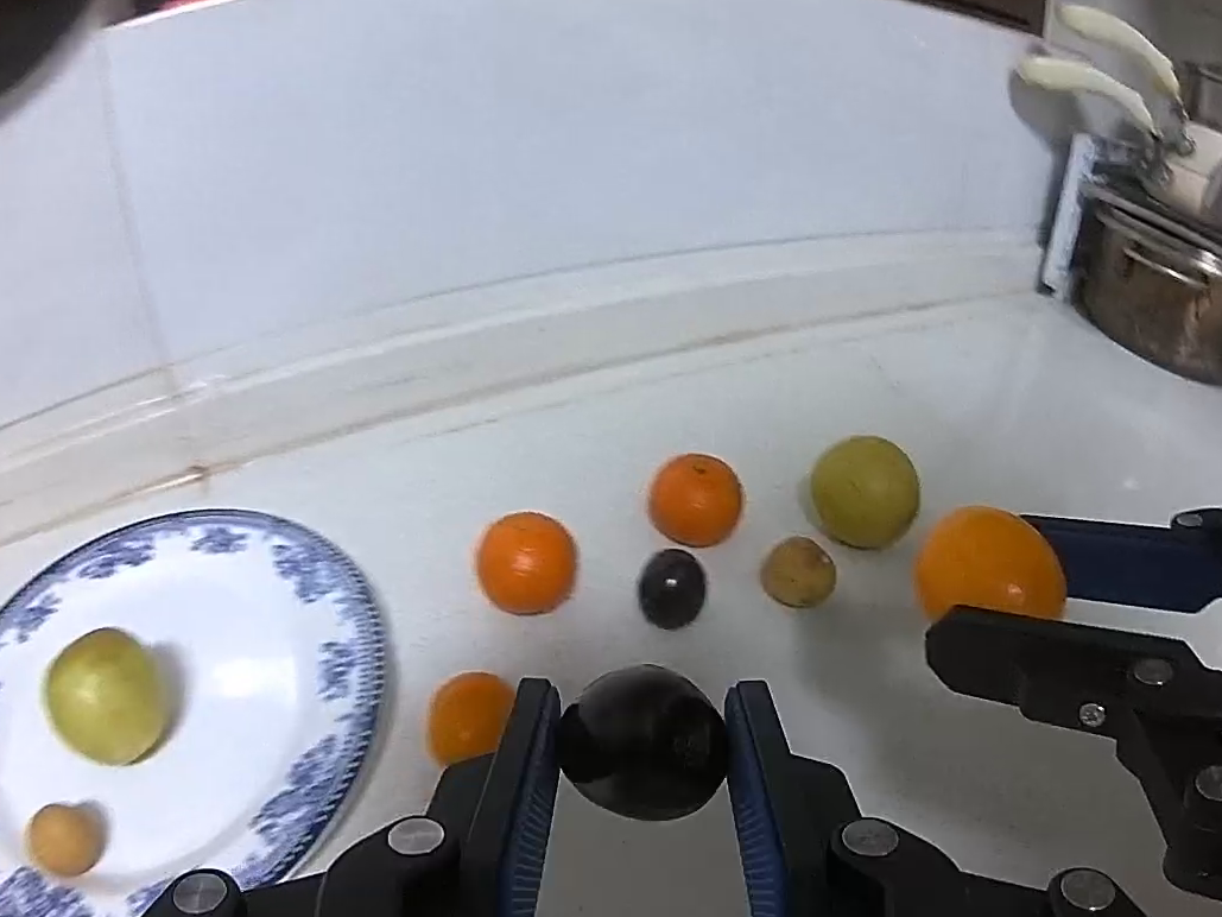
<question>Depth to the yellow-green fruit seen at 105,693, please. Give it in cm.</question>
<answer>19.5cm</answer>
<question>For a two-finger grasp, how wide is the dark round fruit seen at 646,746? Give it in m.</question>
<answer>0.027m</answer>
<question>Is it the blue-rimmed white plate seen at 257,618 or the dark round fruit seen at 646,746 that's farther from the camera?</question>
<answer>the blue-rimmed white plate</answer>
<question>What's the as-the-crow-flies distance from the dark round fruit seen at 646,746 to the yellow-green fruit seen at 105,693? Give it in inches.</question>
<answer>8.1in</answer>
